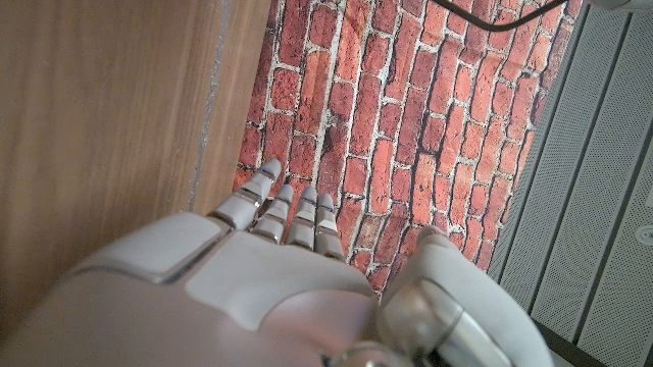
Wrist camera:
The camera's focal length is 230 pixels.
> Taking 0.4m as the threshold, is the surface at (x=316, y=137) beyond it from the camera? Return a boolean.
True
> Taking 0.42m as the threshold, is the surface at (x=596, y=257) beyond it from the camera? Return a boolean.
True
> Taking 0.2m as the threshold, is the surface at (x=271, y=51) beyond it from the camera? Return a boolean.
True
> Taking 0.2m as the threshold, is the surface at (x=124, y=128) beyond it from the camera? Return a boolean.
False
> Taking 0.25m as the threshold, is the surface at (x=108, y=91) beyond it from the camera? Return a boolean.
False
